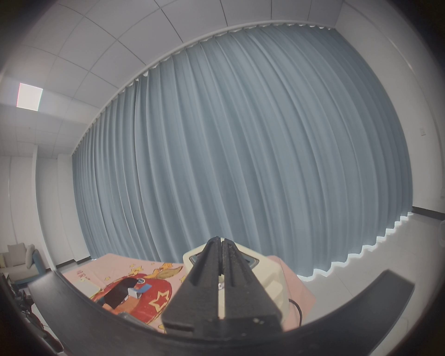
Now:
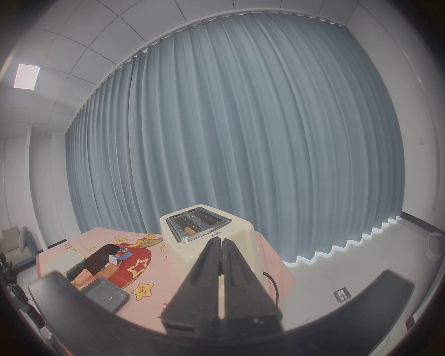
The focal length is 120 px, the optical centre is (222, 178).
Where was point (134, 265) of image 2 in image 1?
[155, 299]
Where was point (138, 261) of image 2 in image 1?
[159, 293]
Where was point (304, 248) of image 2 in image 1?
[320, 260]
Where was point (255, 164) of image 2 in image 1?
[265, 183]
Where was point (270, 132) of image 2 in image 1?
[277, 149]
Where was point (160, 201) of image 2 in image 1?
[172, 226]
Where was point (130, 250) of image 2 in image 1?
[148, 281]
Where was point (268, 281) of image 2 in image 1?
[292, 307]
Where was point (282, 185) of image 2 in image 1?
[293, 201]
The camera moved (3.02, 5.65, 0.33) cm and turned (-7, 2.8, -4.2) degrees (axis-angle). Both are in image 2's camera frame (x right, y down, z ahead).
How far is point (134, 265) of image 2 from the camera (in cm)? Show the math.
In image 1: (155, 299)
Lens distortion: too large to triangulate
Depth ~ 27.8 cm
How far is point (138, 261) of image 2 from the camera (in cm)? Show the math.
In image 1: (159, 293)
Lens distortion: too large to triangulate
Depth ~ 30.5 cm
